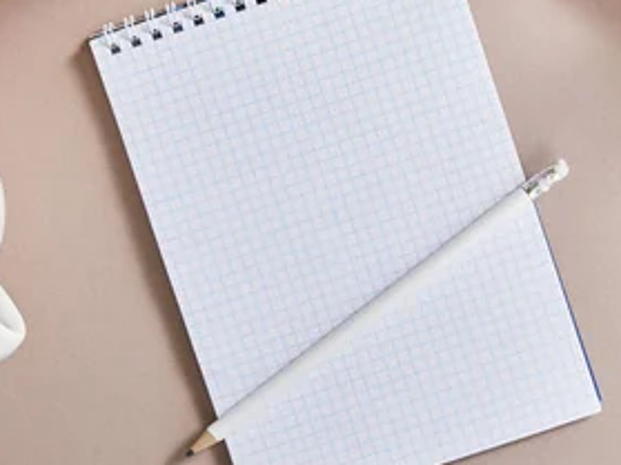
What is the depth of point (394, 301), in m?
0.651
